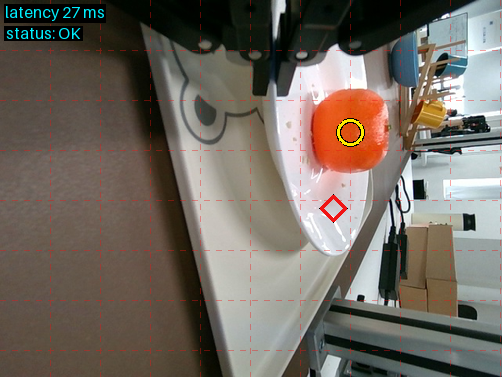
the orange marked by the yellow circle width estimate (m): 0.059
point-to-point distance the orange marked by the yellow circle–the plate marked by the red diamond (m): 0.063
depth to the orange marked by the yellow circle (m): 0.230
